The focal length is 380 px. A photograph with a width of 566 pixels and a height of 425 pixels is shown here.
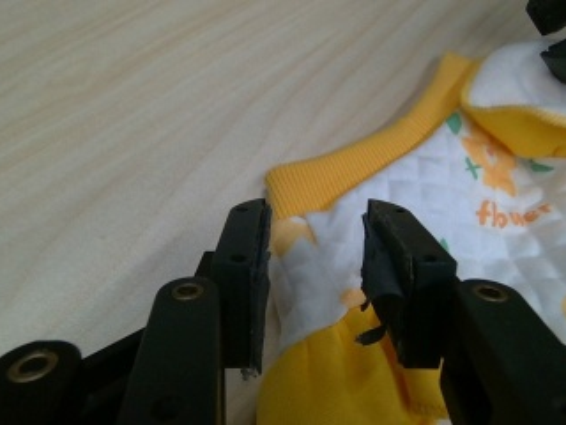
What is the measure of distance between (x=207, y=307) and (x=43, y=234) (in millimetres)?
94

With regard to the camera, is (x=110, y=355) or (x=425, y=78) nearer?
(x=110, y=355)

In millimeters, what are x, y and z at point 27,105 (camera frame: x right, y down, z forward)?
(-97, -41, 145)

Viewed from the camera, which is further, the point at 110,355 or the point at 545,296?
the point at 545,296

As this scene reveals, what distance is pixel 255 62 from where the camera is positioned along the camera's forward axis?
16.6cm

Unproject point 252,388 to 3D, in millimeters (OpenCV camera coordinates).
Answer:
(-9, 48, 105)

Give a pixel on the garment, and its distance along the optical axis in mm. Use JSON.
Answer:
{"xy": [527, 231], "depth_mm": 115}

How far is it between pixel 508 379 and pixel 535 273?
69 mm

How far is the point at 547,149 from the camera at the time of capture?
0.13 meters

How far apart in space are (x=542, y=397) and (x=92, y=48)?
18.2 centimetres

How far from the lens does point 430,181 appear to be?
0.11 m

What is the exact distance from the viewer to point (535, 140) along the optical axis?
0.429 ft

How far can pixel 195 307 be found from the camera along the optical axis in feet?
0.21

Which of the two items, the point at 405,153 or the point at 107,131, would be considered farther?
the point at 107,131

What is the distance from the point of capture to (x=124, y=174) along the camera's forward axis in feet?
0.46

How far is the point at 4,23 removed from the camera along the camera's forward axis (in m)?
0.16

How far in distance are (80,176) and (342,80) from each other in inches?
4.46

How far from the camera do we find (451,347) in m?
0.07
